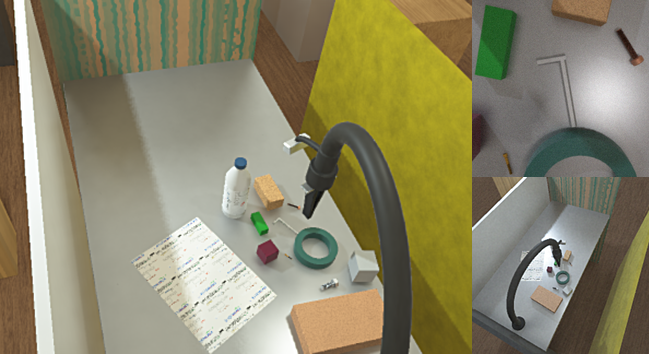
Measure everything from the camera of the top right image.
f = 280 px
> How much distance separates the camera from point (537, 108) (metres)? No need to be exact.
The camera is separated from point (537, 108) by 0.27 m.
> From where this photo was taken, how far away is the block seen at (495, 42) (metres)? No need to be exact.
The distance from the camera to the block seen at (495, 42) comes out to 0.24 m.
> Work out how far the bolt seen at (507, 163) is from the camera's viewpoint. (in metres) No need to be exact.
The bolt seen at (507, 163) sits 0.27 m from the camera.
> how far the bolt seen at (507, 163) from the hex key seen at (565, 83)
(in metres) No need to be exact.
A string stretched from the bolt seen at (507, 163) to the hex key seen at (565, 83) would measure 0.10 m.
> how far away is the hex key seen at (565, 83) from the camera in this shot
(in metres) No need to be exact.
The distance between the lens and the hex key seen at (565, 83) is 0.26 m.
